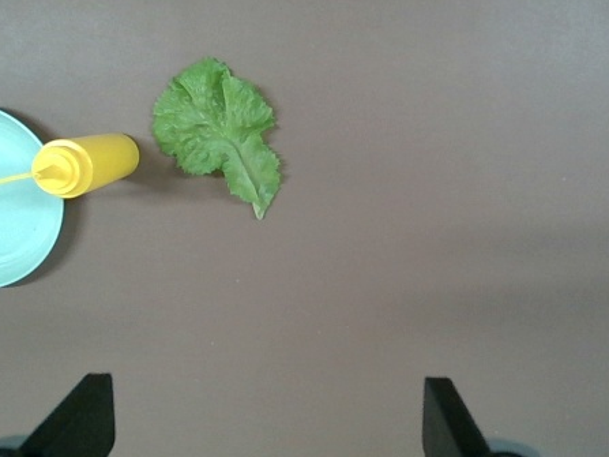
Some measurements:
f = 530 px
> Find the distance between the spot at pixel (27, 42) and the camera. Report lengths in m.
0.531 meters.
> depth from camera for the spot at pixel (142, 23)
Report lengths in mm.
526 millimeters.
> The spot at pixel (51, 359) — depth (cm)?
60.8 centimeters.
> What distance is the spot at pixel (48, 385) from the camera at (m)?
0.615 meters.
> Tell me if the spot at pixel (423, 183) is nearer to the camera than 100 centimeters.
Yep.
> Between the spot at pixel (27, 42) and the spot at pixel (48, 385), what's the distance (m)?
0.380 meters.
